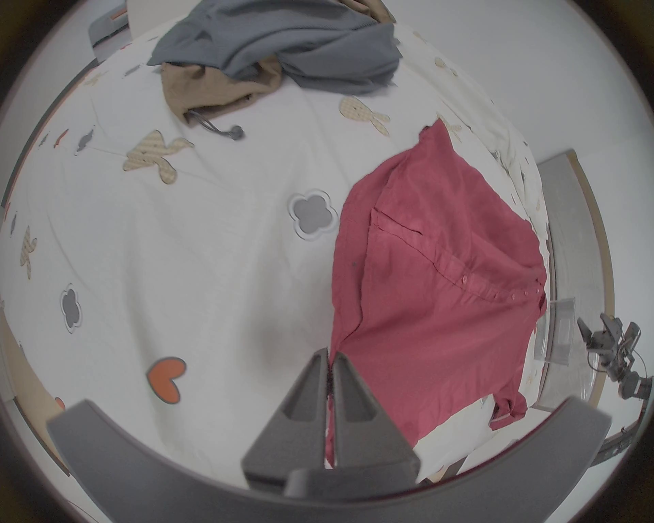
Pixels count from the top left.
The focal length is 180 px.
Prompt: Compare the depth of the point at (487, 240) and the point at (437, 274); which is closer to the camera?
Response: The point at (437, 274), I think.

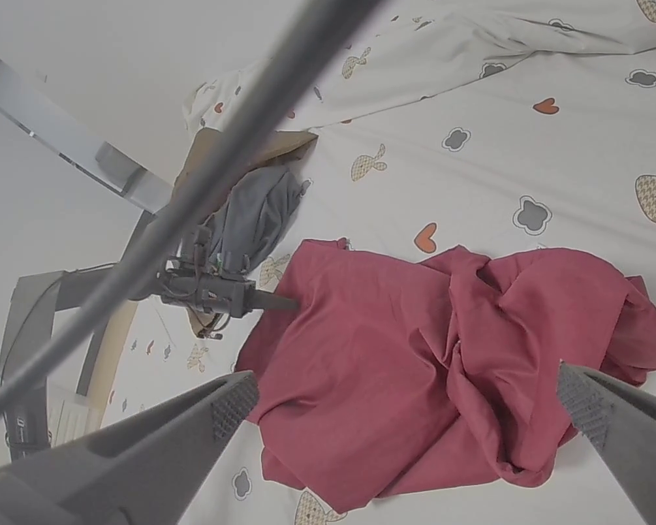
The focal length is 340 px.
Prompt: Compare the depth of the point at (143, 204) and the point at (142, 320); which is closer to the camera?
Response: The point at (142, 320), I think.

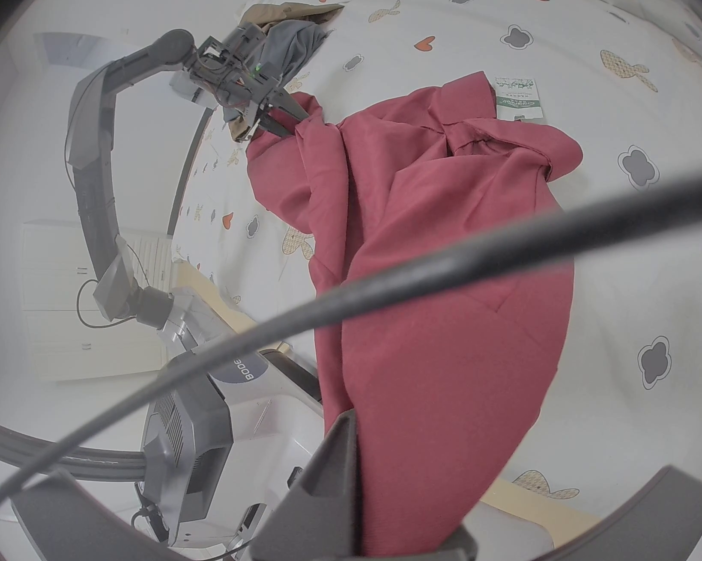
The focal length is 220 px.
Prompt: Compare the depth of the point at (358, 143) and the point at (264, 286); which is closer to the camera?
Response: The point at (358, 143), I think.

